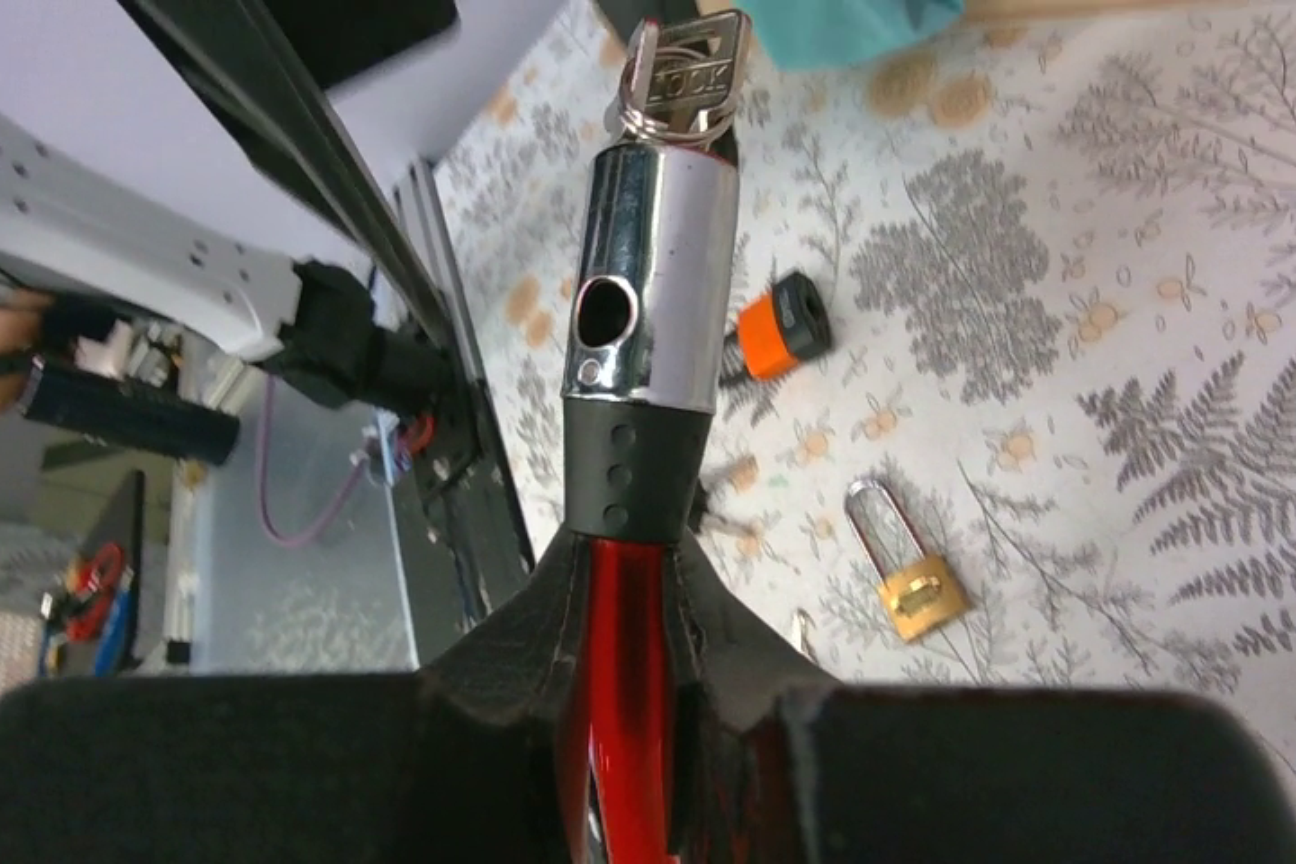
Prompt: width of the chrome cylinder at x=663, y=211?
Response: Maybe 0.9 inches.

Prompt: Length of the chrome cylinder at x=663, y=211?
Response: Looks like 1.5 inches.

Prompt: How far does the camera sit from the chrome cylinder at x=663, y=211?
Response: Approximately 4.5 inches.

